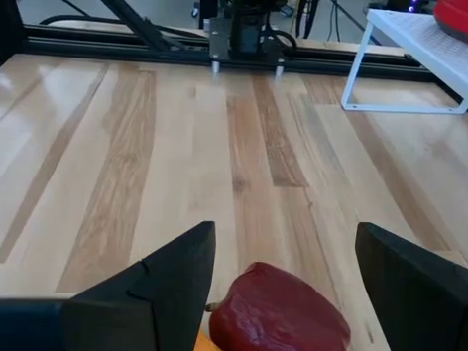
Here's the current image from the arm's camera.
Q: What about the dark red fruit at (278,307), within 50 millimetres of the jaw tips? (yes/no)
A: No.
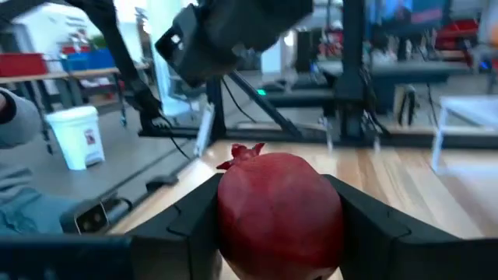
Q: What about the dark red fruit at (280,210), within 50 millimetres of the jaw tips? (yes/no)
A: Yes.
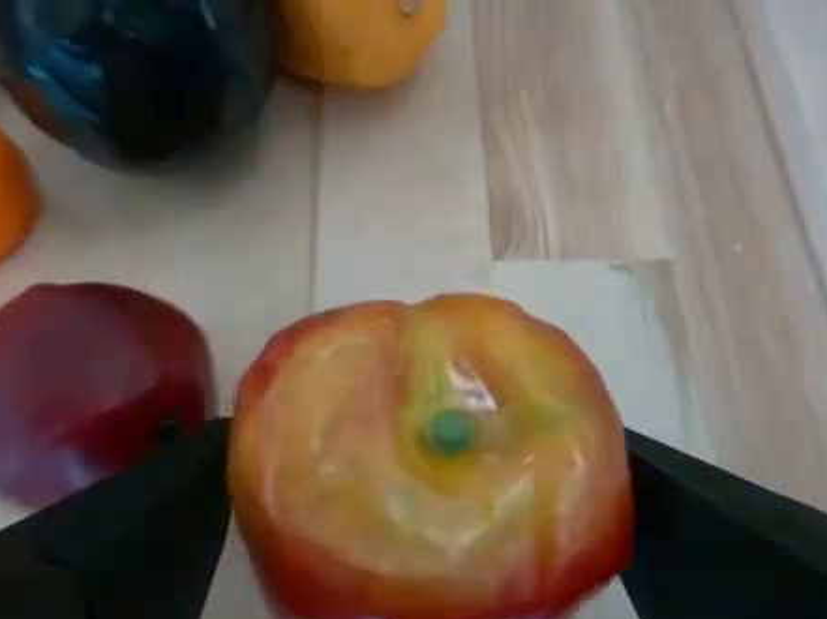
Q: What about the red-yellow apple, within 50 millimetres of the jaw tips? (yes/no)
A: Yes.
